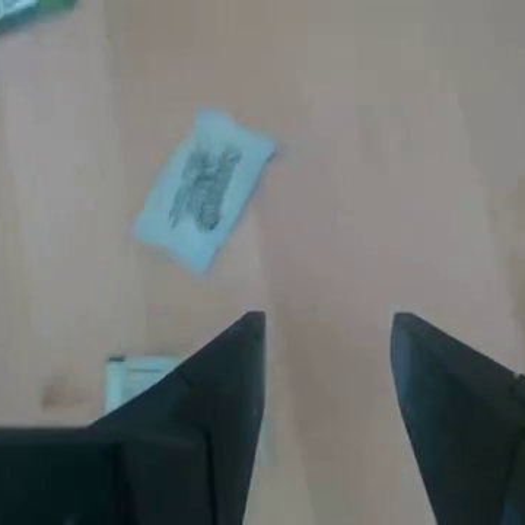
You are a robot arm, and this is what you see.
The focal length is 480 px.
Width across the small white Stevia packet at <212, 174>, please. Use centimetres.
3.5 centimetres.

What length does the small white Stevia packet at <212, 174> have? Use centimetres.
5.6 centimetres.

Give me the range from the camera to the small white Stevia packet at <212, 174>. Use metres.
0.186 metres.

